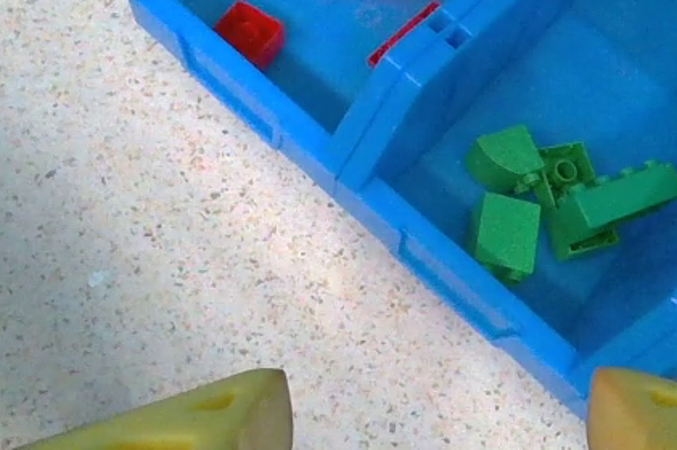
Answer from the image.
**Question:** Does the left side of the frame lie nearer to the blue tray seen at <611, 23> than the right side does?
**Answer:** no

**Question:** If you had to point to where the blue tray seen at <611, 23> is, would you point left or right of centre?
**Answer:** right

**Question:** From which side should air be blown at the green brick seen at <504, 224> to move it toward the photo's middle, left or right?
**Answer:** right

**Question:** If this photo were flipped top-to-bottom, on which side of centre would the green brick seen at <504, 224> be: right or left?
**Answer:** right

